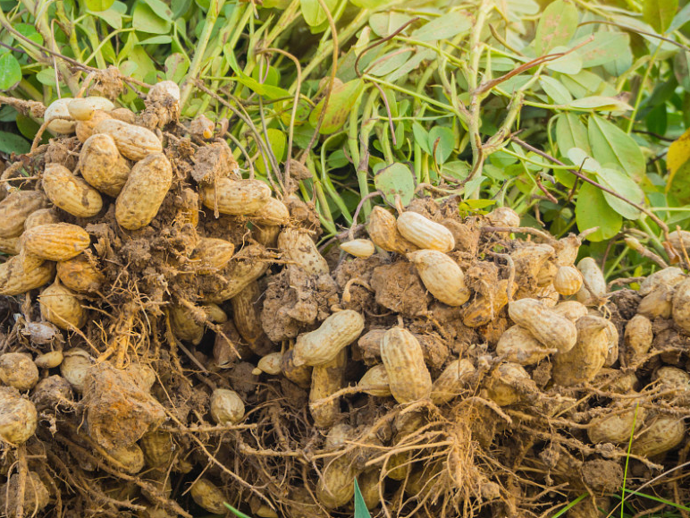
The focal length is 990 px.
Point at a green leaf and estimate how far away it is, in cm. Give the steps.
Position in the image: (616, 148)
Opposite edges: (589, 122), (644, 174)
Size in pixels = √((644 − 589)² + (174 − 122)²) = 76 px
True size ≈ 3.9 cm
Depth = focal length × true size / size in pixels = 990 × 3.9 / 76 = 50.8 cm
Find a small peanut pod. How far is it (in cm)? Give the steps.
Position in the image: (405, 366)
Opposite edges: (393, 327), (416, 400)
Size in pixels = √((416 − 393)² + (400 − 327)²) = 77 px
True size ≈ 3.0 cm
Depth = focal length × true size / size in pixels = 990 × 3.0 / 77 = 38.6 cm
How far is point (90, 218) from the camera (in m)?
0.42
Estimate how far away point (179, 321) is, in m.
0.43
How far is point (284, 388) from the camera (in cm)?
43.7
